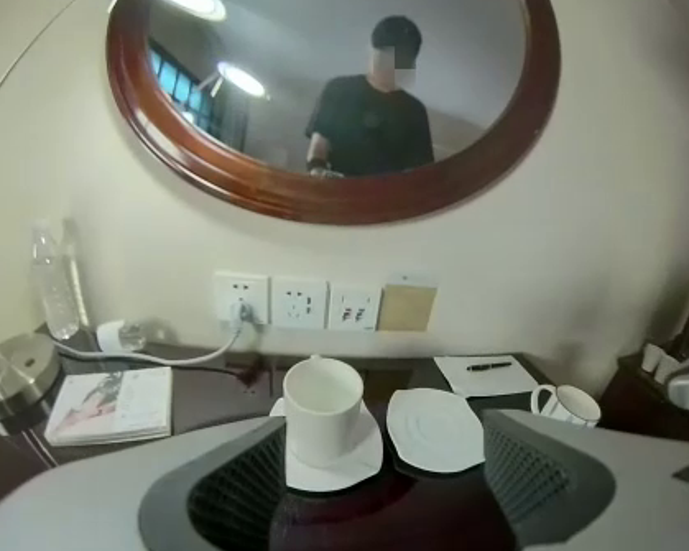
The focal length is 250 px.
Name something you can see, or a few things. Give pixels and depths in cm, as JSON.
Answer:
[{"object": "cup", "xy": [324, 400], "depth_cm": 26.2}]

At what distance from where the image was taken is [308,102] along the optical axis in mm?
322

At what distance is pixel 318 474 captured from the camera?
0.221 metres

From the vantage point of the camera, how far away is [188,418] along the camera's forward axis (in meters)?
0.277

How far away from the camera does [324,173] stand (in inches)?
13.78

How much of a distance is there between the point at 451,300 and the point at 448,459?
0.289 m

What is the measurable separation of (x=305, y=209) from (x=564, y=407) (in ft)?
1.487

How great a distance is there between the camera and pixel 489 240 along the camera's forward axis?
0.419 meters

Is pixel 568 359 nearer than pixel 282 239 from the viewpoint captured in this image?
No

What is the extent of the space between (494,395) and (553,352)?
1.205 feet

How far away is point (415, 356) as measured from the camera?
48.0 cm

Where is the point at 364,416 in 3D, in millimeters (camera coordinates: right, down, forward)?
(22, 191, 303)

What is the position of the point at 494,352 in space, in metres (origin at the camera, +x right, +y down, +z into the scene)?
(0.352, 0.183, 0.502)

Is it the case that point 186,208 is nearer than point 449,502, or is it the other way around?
point 449,502

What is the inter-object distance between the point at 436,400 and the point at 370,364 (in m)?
0.143

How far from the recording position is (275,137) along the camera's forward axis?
0.333 metres

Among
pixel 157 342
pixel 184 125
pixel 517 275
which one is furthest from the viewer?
pixel 517 275

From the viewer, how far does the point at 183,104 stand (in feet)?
0.997
